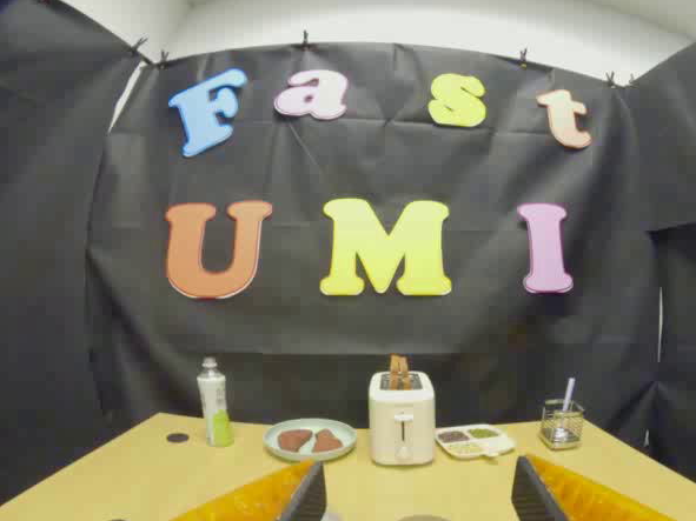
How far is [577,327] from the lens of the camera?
0.948m

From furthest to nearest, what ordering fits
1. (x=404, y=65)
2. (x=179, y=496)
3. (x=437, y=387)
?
(x=404, y=65) > (x=437, y=387) > (x=179, y=496)

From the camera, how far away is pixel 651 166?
0.971 m

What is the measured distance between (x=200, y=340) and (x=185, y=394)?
0.599 feet

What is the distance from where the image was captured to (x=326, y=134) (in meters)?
1.126

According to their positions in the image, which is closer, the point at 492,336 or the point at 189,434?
the point at 189,434

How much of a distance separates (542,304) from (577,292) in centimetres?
13.2

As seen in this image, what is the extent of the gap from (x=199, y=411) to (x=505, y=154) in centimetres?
126.1

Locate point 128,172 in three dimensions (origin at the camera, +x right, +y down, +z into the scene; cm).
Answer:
(-72.9, -35.4, 105.4)

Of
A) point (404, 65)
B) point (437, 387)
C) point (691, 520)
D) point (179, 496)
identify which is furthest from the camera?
point (404, 65)

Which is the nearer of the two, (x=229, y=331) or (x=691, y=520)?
(x=691, y=520)

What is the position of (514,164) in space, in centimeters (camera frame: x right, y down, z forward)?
(49.6, -36.4, 107.3)

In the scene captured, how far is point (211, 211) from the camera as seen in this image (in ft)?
3.457

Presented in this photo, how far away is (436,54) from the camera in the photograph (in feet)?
3.916

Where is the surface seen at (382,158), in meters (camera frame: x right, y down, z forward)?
(0.090, -0.355, 1.104)

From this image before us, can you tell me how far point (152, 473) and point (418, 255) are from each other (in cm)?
87.9

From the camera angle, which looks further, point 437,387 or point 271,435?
point 437,387

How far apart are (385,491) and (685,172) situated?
1.304 meters

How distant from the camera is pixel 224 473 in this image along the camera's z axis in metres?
0.561

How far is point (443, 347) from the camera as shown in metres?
0.952

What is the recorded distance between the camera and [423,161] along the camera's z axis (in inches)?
43.18

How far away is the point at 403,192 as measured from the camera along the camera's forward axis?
107.6 cm

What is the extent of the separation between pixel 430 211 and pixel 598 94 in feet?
3.165
